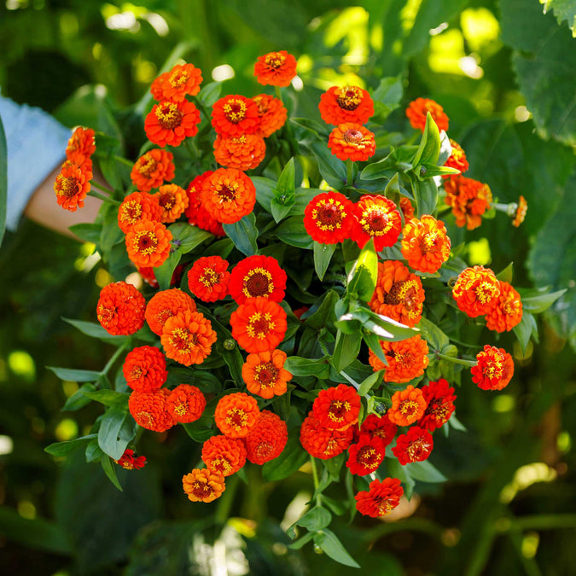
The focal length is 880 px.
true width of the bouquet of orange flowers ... 33.8cm.
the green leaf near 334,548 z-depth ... 61.8cm.
